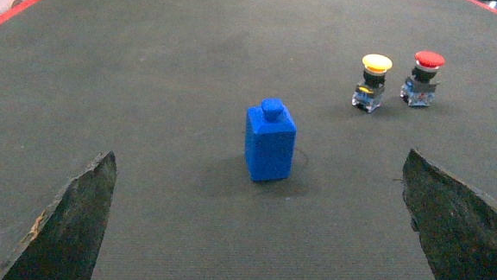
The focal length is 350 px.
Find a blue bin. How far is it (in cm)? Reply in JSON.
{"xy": [271, 130], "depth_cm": 36.0}
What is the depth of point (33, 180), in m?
0.392
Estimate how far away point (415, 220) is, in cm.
9.6
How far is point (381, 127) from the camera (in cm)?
48.6
